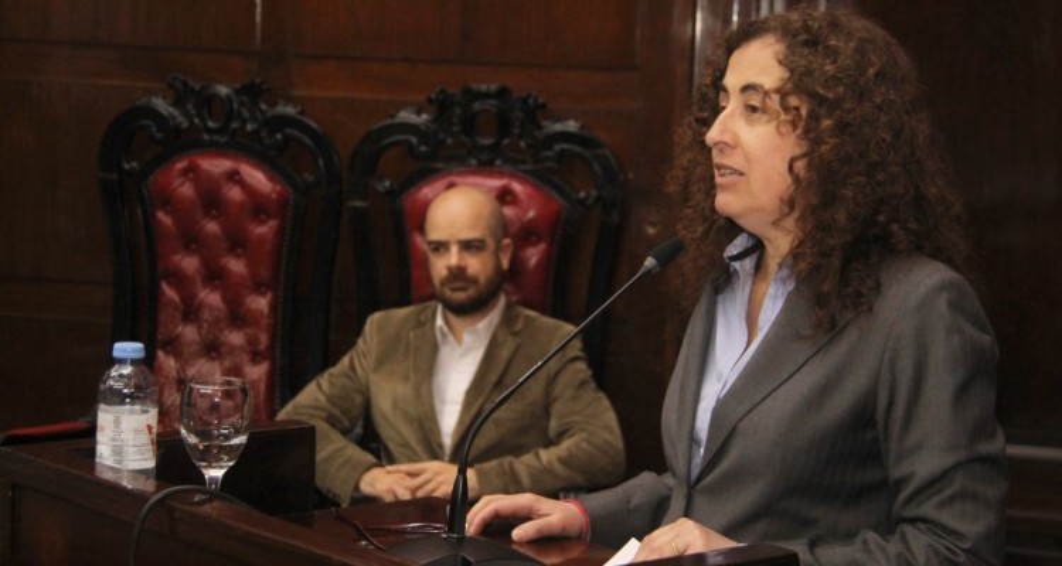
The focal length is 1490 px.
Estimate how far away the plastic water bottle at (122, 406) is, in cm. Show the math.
Edges: (129, 341), (124, 470)
True size ≈ 18.2 cm
Size in the image = √((129 - 124)² + (470 - 341)²) = 129 px
Depth = focal length · true size / size in the image = 1490 · 18.2 / 129 = 210.2 cm
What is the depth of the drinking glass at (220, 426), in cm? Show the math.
Edges: (218, 376), (211, 490)
True size ≈ 15.7 cm
Size in the image = √((218 - 211)² + (490 - 376)²) = 114 px
Depth = focal length · true size / size in the image = 1490 · 15.7 / 114 = 205.2 cm
